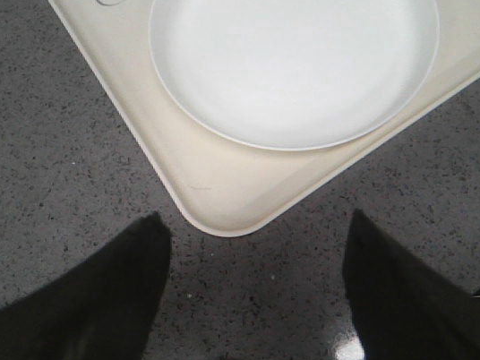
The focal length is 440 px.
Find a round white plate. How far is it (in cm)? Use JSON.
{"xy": [295, 53], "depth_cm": 29.3}
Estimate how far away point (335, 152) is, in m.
0.265
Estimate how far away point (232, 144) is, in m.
0.272
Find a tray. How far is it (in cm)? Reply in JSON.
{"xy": [230, 187], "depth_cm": 26.2}
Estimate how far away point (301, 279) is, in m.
0.239
